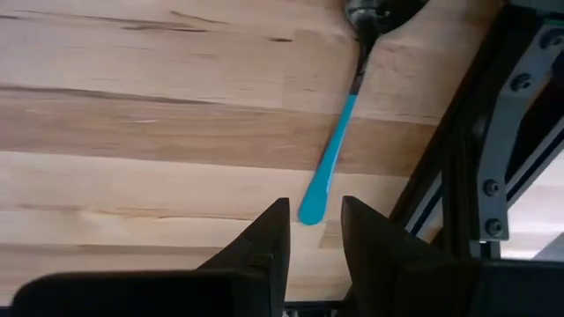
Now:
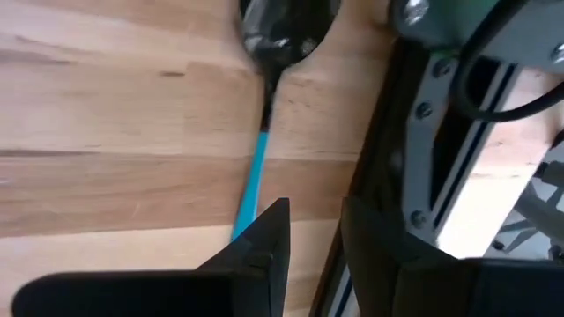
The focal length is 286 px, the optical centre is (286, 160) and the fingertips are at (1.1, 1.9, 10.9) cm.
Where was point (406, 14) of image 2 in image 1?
out of view
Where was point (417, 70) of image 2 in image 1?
[522, 39]
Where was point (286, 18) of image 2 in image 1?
out of view
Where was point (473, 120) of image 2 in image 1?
out of view
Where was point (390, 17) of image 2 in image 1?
out of view
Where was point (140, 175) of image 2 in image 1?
[245, 123]
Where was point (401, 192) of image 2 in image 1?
[478, 160]
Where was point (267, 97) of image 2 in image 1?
[360, 62]
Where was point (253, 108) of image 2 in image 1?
[346, 71]
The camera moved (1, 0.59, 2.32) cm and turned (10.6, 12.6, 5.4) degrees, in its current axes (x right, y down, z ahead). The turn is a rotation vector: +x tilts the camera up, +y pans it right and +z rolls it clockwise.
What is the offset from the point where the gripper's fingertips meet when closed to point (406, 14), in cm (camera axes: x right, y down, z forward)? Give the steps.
Same point in image 1: out of view, so can't triangulate
Estimated depth ≈ 11.7 cm
Right of the camera = (x − centre x) × depth ÷ focal length = (406 − 286) × 11.7 ÷ 286 = 4.9 cm
Down from the camera = (y − centre y) × depth ÷ focal length = (14 − 160) × 11.7 ÷ 286 = -6.0 cm
From the fingertips = (right, down, depth) − fingertips = (4.9, -6.0, 11.7) − (1.1, 1.9, 10.9) = (3.8, -7.9, 0.8) cm
Between the fingers? no
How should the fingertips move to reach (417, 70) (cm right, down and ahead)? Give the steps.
Same point in image 1: (522, 39)
Lens distortion: small
With the camera's turn undone = (522, 39) rotated by (-10.6, -12.6, -5.4) degrees = (414, 94)
Shift in y = 94 − 70 = 24 px
Pixels from centre = 94 − 160 = -66 px
Depth = (focal length × move down − pixels from centre × move ahead) ÷ shift = (286 × 0.59 − (-66) × 2.32) ÷ 24 = (168.74 − (-153.12)) ÷ 24 = 321.86 ÷ 24 = 13.4 cm
Right of the camera = (x − centre x) × depth ÷ focal length = (417 − 286) × 13.4 ÷ 286 = 6.1 cm
Down from the camera = (y − centre y) × depth ÷ focal length = (70 − 160) × 13.4 ÷ 286 = -4.2 cm
From the fingertips = (right, down, depth) − fingertips = (6.1, -4.2, 13.4) − (1.1, 1.9, 10.9) = (5.0, -6.1, 2.5) cm
Between the fingers? no
